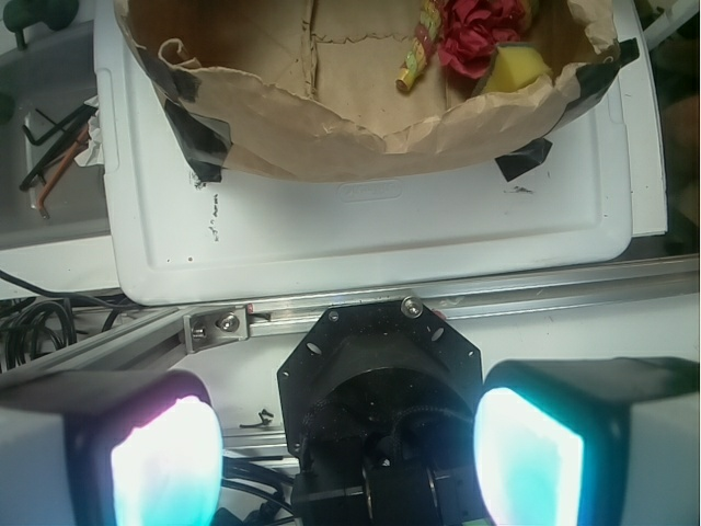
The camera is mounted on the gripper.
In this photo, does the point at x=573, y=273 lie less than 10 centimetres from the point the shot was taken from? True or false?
False.
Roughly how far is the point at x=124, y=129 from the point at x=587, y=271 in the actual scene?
39 centimetres.
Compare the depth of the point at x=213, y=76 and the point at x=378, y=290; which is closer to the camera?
The point at x=213, y=76.
